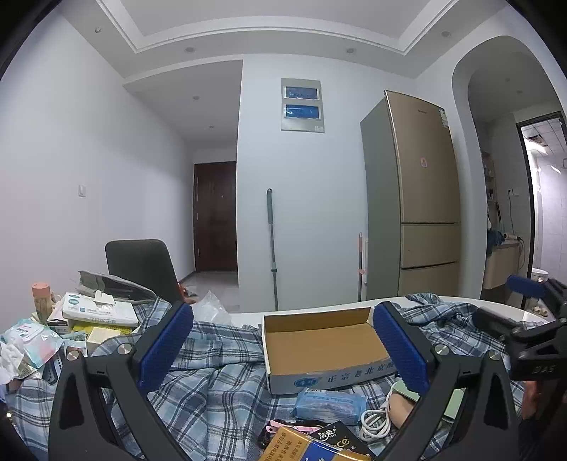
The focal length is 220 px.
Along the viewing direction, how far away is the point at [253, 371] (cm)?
about 29.5 cm

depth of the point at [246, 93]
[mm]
about 1431 mm

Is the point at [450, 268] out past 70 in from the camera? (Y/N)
N

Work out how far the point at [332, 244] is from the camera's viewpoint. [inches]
about 60.7 in

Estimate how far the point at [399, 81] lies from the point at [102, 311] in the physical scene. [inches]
about 102.5 in

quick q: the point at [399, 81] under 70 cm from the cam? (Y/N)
N

